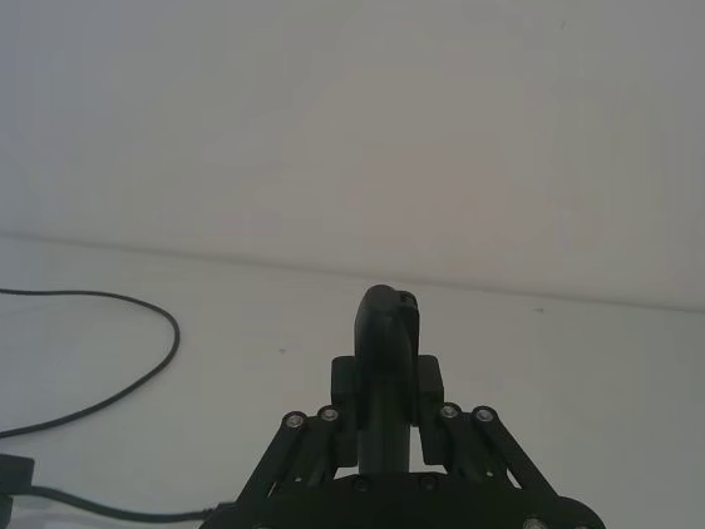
| nearest pick (the spot at (282, 178), the spot at (568, 488)) | the spot at (568, 488) |
| estimated depth of the spot at (255, 227) | 0.604 meters |
| which farther the spot at (507, 85) or the spot at (111, 282) | the spot at (111, 282) |
| estimated depth of the spot at (670, 344) | 0.465 meters |
| camera-to-spot at (126, 253) distance | 0.656 meters |
| spatial distance the spot at (568, 488) to the spot at (282, 178) | 0.413 meters |
